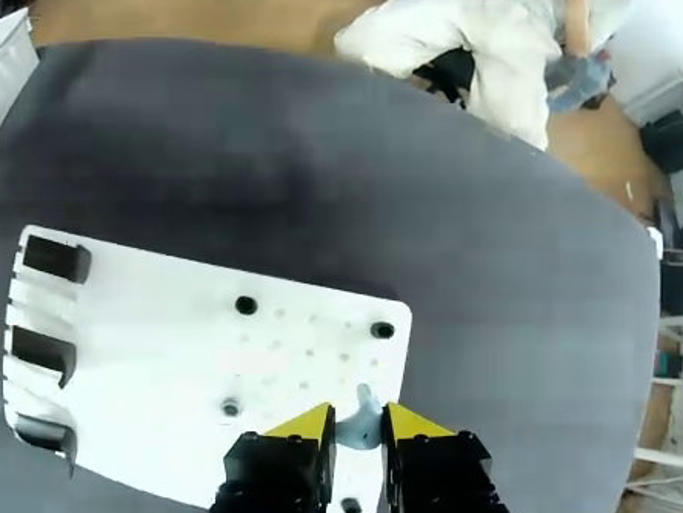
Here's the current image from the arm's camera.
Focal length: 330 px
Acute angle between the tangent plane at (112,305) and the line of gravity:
89 deg
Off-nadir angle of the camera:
16 deg
